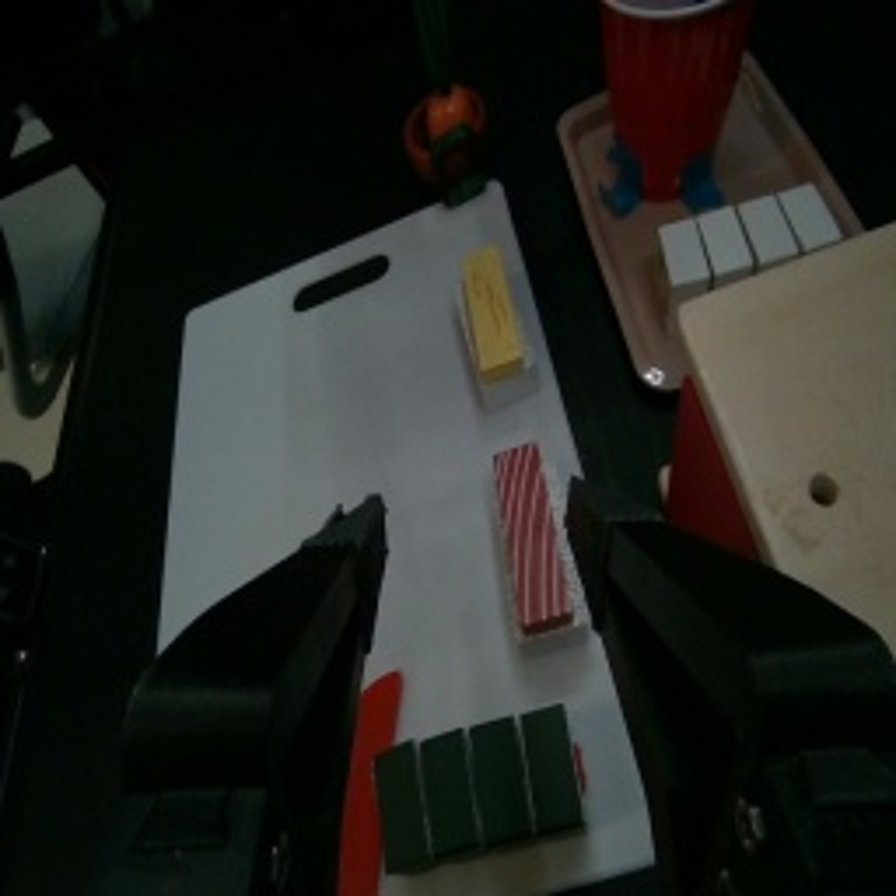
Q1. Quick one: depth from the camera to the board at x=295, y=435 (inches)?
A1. 14.9 inches

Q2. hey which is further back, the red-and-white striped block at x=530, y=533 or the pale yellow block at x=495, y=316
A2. The pale yellow block

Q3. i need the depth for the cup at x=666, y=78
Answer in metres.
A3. 0.329 metres

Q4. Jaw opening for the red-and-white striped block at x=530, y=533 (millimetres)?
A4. 24 millimetres

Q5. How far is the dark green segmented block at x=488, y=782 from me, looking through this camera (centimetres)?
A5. 23.0 centimetres

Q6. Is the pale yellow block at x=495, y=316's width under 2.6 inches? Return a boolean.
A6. True

